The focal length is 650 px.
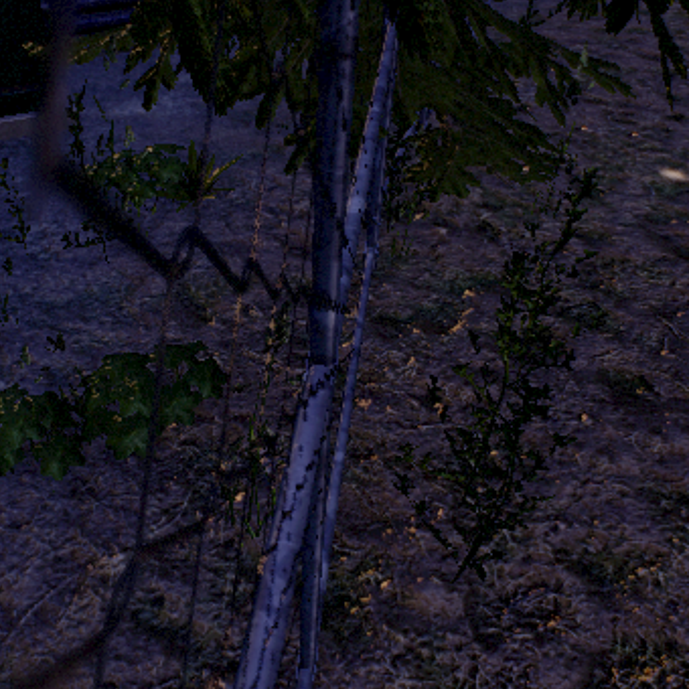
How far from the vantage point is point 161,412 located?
7.41ft

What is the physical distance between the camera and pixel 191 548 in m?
1.99

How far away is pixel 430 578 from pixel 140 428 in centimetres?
104

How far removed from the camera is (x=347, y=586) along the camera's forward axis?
1.94 metres

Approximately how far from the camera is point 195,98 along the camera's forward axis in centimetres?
464

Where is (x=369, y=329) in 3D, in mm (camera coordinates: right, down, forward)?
(94, -69, 2873)

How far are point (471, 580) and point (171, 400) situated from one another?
3.73 feet

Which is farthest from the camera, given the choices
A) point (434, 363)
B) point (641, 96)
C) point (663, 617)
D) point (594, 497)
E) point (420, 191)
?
point (641, 96)

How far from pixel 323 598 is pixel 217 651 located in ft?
1.06

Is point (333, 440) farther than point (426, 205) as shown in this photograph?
No

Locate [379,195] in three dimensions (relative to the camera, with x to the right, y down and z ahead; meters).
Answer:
(0.14, -0.68, 2.98)

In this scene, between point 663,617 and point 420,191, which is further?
point 420,191

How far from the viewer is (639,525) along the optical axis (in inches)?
86.8

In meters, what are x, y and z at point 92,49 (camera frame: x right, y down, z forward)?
(-1.32, -1.54, 3.19)

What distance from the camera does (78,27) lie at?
535 centimetres

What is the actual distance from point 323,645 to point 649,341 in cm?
192

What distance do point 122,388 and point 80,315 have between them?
2.74 ft

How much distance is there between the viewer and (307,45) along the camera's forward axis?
114 inches

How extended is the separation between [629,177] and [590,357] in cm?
180

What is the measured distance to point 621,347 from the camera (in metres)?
2.88

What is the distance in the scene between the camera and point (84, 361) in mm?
2589

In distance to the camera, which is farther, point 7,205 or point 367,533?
point 7,205

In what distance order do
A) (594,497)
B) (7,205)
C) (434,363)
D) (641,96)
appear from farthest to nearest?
1. (641,96)
2. (7,205)
3. (434,363)
4. (594,497)
